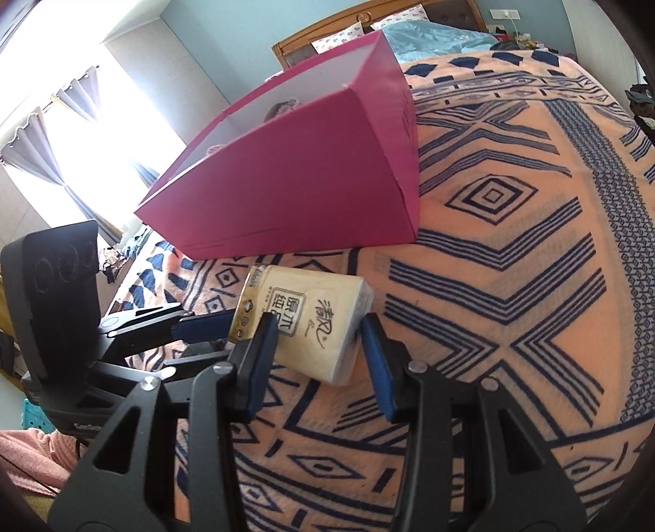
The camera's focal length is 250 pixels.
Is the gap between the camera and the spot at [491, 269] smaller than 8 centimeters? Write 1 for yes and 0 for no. 0
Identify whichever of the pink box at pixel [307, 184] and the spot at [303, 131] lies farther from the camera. The pink box at pixel [307, 184].
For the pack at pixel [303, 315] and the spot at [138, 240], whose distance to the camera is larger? The spot at [138, 240].
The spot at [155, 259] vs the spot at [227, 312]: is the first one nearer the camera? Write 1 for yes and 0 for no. 0
